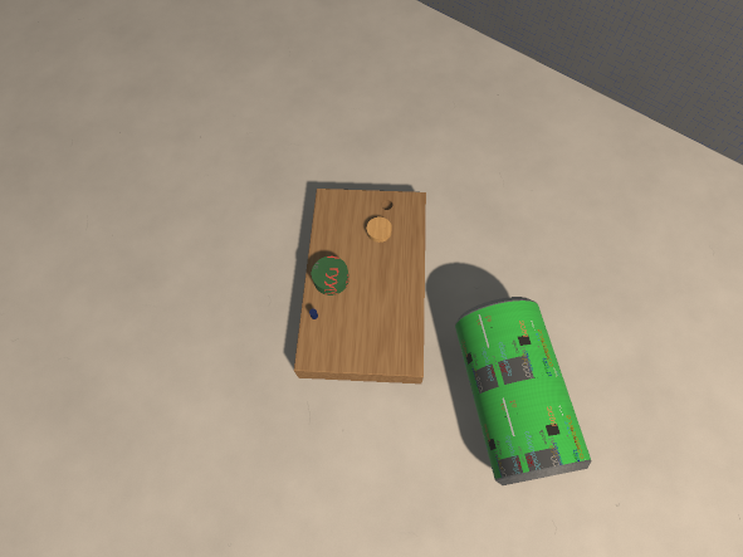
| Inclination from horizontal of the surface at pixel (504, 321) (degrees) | 8 |
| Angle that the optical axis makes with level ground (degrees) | 66 |
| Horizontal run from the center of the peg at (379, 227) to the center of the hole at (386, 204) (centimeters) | 3 |
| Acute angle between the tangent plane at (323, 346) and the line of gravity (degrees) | 90 |
